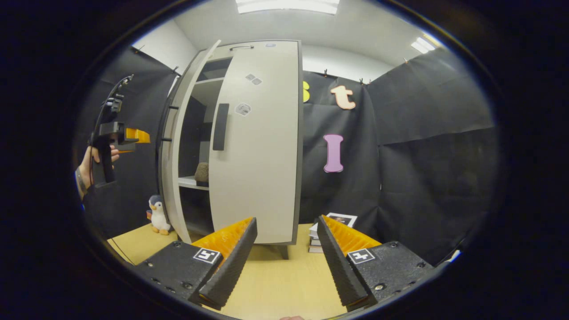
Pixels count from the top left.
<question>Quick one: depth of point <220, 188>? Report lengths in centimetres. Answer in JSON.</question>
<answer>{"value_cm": 36.7}</answer>
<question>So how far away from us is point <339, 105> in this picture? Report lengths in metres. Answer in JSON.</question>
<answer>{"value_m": 0.968}</answer>
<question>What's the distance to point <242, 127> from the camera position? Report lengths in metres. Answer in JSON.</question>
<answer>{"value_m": 0.377}</answer>
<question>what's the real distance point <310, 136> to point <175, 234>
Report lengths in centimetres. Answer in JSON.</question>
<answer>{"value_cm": 104.3}</answer>
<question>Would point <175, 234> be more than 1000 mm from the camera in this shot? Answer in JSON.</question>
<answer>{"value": false}</answer>
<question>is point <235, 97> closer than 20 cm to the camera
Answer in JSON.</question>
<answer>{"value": false}</answer>
